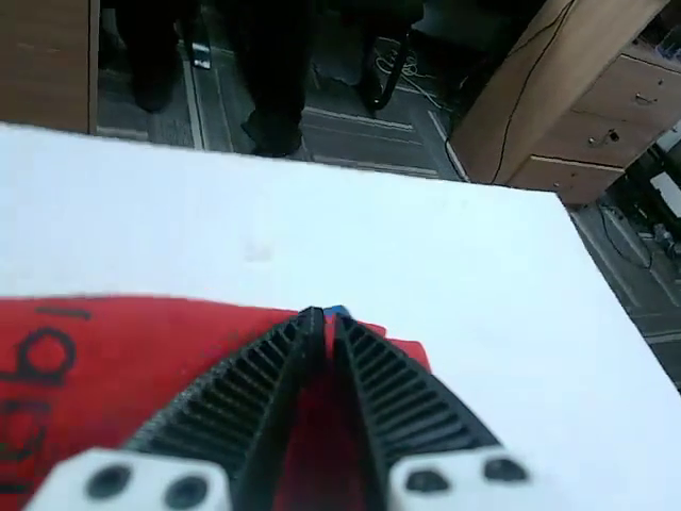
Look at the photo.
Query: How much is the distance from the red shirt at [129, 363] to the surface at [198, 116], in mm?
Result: about 1322 millimetres
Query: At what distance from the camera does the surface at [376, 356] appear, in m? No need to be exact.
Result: about 0.11 metres
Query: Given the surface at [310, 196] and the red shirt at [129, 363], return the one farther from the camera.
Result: the surface at [310, 196]
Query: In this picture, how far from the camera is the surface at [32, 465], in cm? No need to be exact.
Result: about 13 centimetres
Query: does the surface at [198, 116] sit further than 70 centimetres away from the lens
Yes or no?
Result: yes
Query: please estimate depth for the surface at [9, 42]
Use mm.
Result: about 803 millimetres
